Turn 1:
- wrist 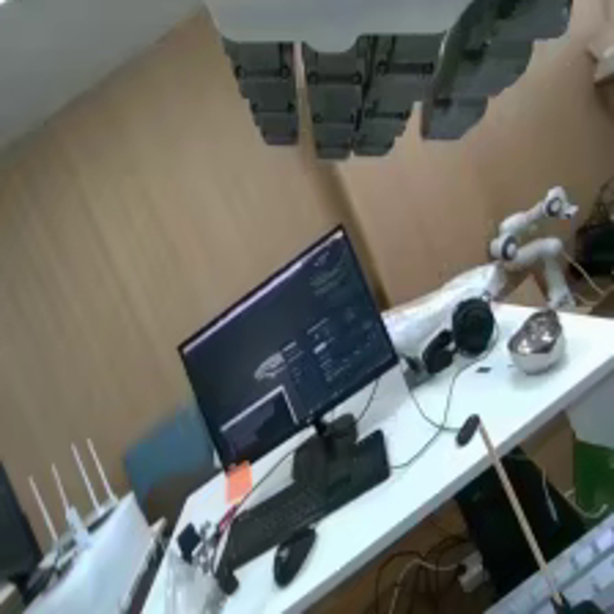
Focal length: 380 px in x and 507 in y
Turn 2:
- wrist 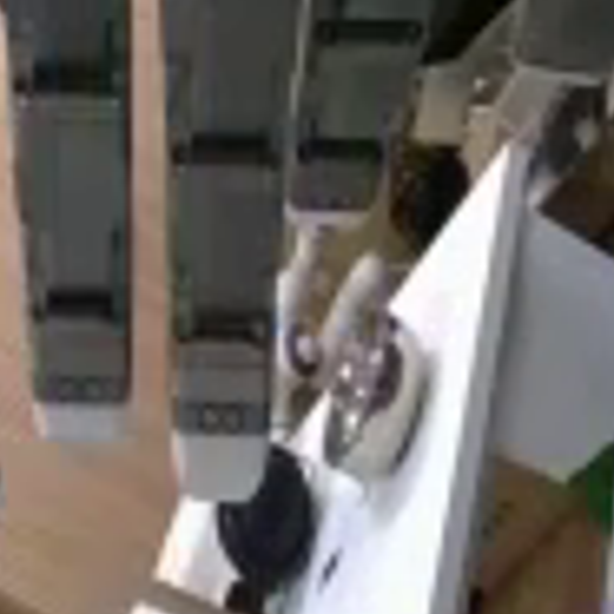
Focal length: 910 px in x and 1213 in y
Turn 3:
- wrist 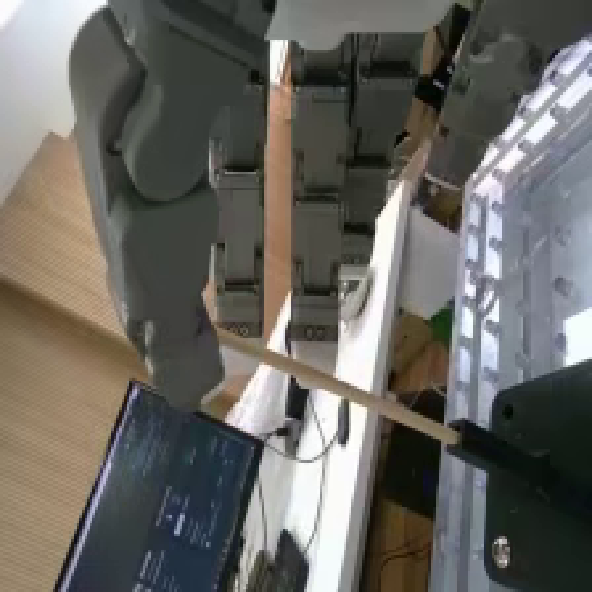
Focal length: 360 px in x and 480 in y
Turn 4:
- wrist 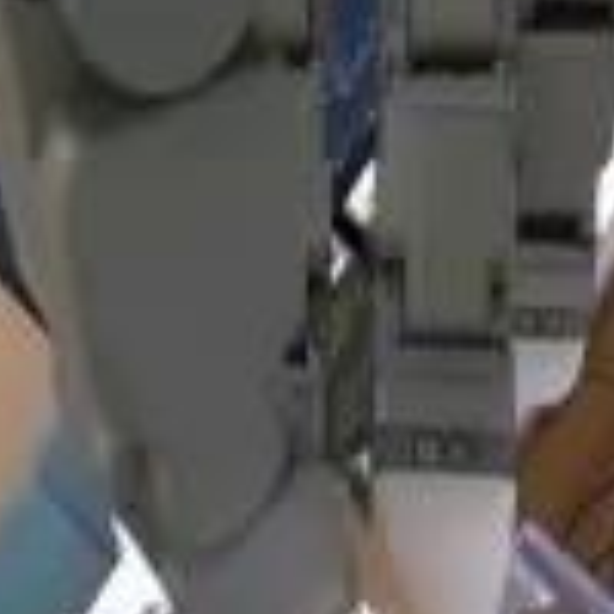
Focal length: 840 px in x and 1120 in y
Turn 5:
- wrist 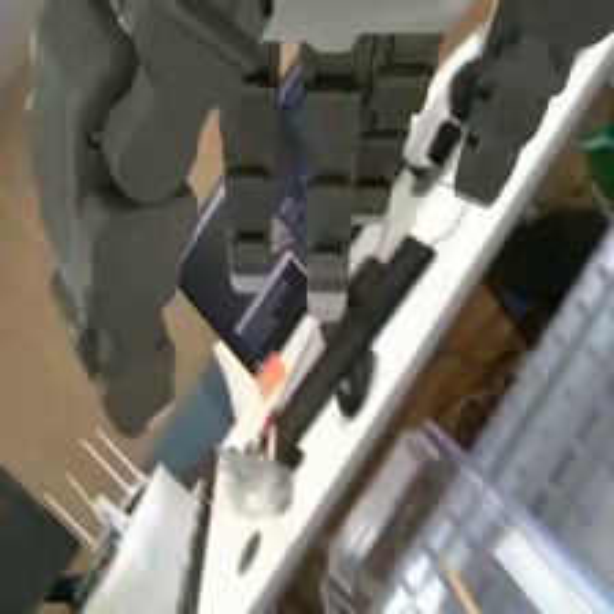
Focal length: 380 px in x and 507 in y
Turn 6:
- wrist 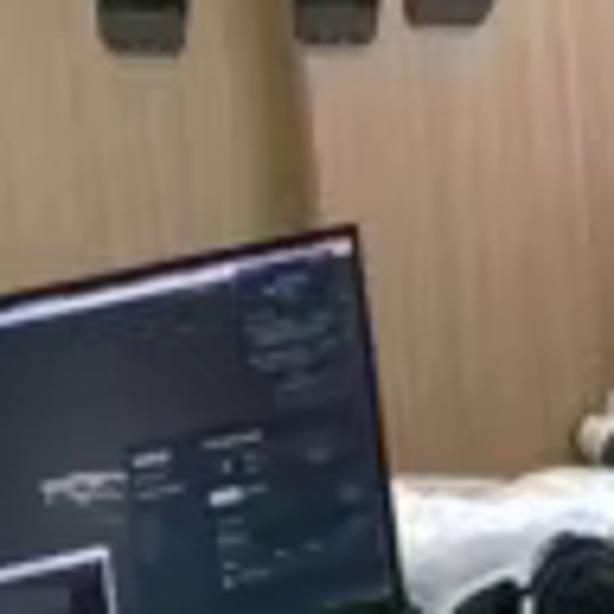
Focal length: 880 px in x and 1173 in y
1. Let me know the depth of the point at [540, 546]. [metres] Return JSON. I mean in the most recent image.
{"result_m": 1.08}
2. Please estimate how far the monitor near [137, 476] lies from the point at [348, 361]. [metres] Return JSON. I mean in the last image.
{"result_m": 0.24}
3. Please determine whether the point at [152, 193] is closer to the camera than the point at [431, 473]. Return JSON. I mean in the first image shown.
{"result": false}
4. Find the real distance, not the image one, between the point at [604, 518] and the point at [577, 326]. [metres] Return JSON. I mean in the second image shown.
{"result_m": 0.56}
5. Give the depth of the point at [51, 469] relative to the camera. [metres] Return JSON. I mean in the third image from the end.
{"result_m": 2.45}
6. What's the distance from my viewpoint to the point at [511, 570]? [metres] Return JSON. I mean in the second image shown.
{"result_m": 2.11}
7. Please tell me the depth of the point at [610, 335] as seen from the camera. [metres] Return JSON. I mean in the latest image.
{"result_m": 2.92}
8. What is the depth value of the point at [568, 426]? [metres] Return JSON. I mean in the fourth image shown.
{"result_m": 1.77}
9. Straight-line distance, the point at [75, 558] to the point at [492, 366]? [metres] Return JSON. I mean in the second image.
{"result_m": 1.98}
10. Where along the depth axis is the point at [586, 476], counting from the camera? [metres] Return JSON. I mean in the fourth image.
{"result_m": 1.64}
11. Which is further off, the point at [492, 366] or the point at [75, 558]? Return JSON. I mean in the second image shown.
{"result": "point at [75, 558]"}
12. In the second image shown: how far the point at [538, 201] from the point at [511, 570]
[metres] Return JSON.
{"result_m": 0.63}
